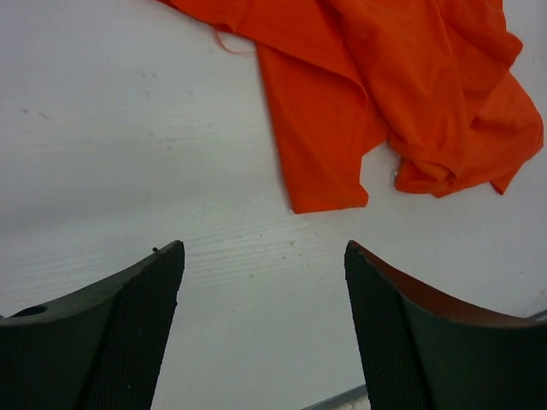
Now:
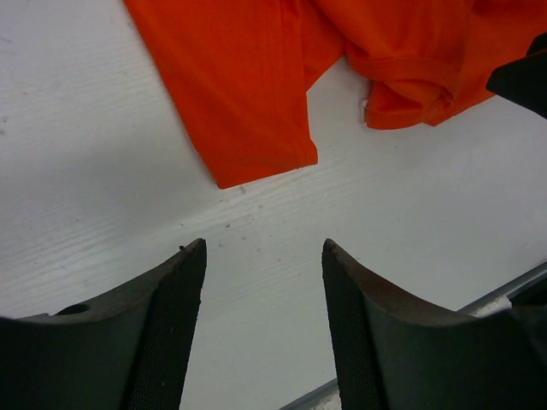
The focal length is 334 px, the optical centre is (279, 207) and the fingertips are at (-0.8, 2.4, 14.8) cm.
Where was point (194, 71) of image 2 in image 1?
[296, 131]
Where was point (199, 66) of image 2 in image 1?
[300, 128]
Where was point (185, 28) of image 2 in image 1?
[296, 103]
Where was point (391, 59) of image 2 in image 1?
[420, 147]
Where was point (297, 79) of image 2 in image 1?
[357, 148]
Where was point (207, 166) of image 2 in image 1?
[289, 196]
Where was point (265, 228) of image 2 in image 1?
[316, 250]
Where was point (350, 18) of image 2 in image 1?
[398, 118]
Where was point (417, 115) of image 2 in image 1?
[431, 186]
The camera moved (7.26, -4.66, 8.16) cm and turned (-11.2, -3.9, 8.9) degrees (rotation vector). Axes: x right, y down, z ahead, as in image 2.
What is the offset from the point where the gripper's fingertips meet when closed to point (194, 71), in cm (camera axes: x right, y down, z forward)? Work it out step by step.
In image 1: (296, 131)
Lens distortion: small
Without the rotation = (296, 131) rotated by (11.2, 3.9, -8.9) degrees = (303, 54)
Disparity in x = 303 - 194 = 109 px
Pixels from centre = 303 - 279 = 24 px
Depth = (focal length * move right - pixels from centre * move ahead) / disparity = (334 * 7.26 - 24 * 8.16) / 109 = (2424.84 - 195.84) / 109 = 2229 / 109 = 20.4 cm
Right of the camera = (x - centre x) * depth / focal length = (194 - 279) * 20.4 / 334 = -5.2 cm
Down from the camera = (y - centre y) * depth / focal length = (71 - 207) * 20.4 / 334 = -8.3 cm
From the fingertips = (right, down, depth) - fingertips = (-5.2, -8.3, 20.4) - (-0.8, 2.4, 14.8) = (-4.4, -10.7, 5.6) cm
Between the fingers? no
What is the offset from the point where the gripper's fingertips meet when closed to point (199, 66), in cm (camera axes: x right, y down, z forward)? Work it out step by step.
In image 1: (300, 128)
Lens distortion: small
Without the rotation = (300, 128) rotated by (11.2, 3.9, -8.9) degrees = (306, 50)
Disparity in x = 306 - 199 = 107 px
Pixels from centre = 306 - 279 = 27 px
Depth = (focal length * move right - pixels from centre * move ahead) / disparity = (334 * 7.26 - 27 * 8.16) / 107 = (2424.84 - 220.32) / 107 = 2204.52 / 107 = 20.6 cm
Right of the camera = (x - centre x) * depth / focal length = (199 - 279) * 20.6 / 334 = -4.9 cm
Down from the camera = (y - centre y) * depth / focal length = (66 - 207) * 20.6 / 334 = -8.7 cm
From the fingertips = (right, down, depth) - fingertips = (-4.9, -8.7, 20.6) - (-0.8, 2.4, 14.8) = (-4.1, -11.1, 5.8) cm
Between the fingers? no
